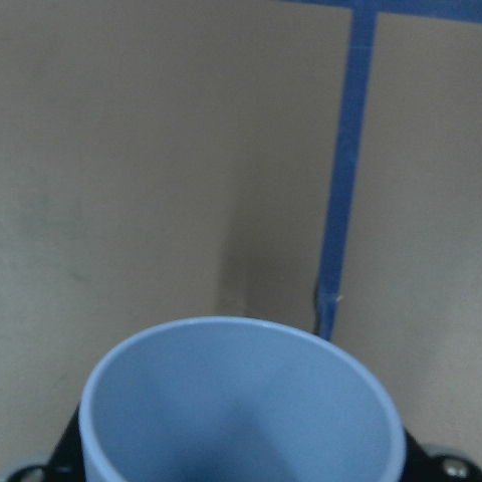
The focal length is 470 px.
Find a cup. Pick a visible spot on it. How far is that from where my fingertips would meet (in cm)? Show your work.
Where the fingertips would meet: at (224, 410), depth: about 16.0 cm
Cup: at (213, 399), depth: about 14.6 cm
Forward = object depth - fingertip depth = 14.6 - 16.0 = -1.4 cm
Right of the fingertips: about -0.5 cm
Down from the fingertips: about -0.9 cm
Straight-line distance = sqrt(forward^2 + right^2 + down^2) = sqrt((-1.4)^2 + (-0.5)^2 + (-0.9)^2) = 1.7 cm
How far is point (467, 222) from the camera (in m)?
0.197
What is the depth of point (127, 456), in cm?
11.0
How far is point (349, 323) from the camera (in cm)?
20.6
